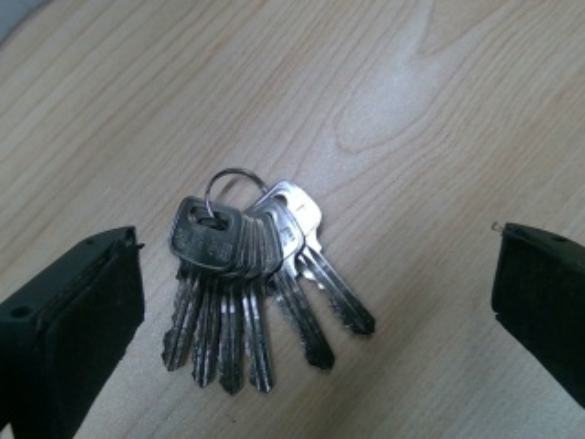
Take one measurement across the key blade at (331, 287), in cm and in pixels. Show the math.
Real span ≈ 3.0 cm
Edges: (304, 252), (368, 334)
Span in the image = √((368 - 304)² + (334 - 252)²) = 104 px
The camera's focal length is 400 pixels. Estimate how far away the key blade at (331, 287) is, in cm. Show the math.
Distance = focal length × real span / span in the image = 400 × 3.0 / 104 = 11.5 cm
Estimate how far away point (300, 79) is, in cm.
13.2
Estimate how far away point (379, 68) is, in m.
0.130
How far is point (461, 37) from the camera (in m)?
0.130
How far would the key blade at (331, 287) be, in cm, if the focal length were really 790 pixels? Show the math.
Distance = focal length × real span / span in the image = 790 × 3.0 / 104 = 22.8 cm
